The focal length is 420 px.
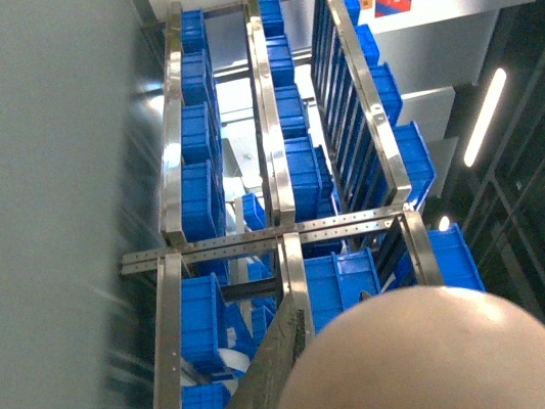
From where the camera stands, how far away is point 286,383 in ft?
0.269

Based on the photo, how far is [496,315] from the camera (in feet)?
0.244

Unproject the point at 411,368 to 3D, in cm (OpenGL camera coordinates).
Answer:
(2.4, -2.8, -6.9)

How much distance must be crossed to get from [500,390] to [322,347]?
0.105 feet

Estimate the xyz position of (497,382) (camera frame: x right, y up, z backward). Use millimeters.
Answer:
(36, -29, -64)

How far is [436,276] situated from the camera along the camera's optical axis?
169.2 cm

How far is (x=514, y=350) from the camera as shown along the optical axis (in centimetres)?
6.7

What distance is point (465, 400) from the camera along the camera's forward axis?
2.48 inches

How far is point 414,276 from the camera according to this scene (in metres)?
1.791

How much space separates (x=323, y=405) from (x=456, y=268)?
6.044 feet

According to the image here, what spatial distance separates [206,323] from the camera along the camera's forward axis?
1.789 metres

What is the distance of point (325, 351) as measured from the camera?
0.080m

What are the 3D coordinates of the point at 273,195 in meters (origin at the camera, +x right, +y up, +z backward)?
(0.005, 0.042, -2.041)

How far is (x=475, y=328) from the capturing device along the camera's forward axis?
0.072 m

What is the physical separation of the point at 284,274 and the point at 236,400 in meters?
1.807

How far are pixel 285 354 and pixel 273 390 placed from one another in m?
0.011
